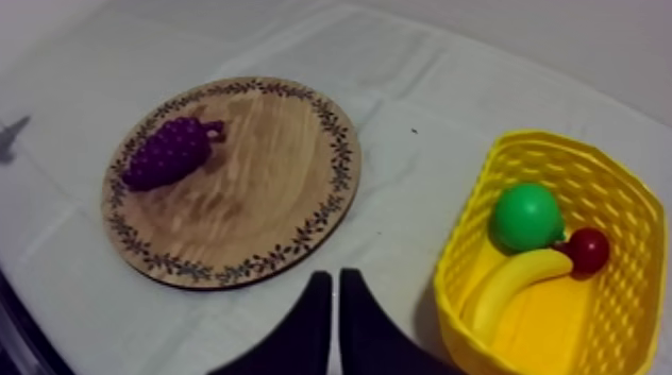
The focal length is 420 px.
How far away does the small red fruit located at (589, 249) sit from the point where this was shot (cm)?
approx. 34.0 cm
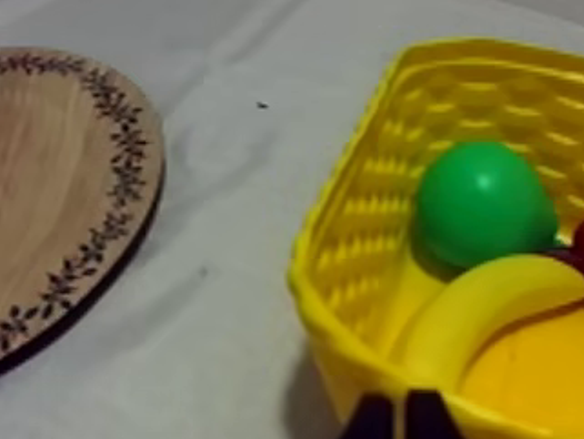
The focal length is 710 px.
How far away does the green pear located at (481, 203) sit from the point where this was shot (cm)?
approx. 33.3 cm
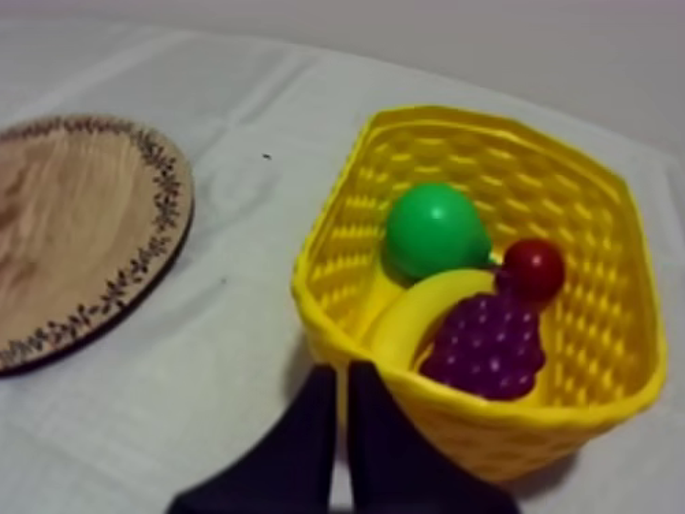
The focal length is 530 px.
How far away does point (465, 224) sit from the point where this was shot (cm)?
approx. 34.7 cm
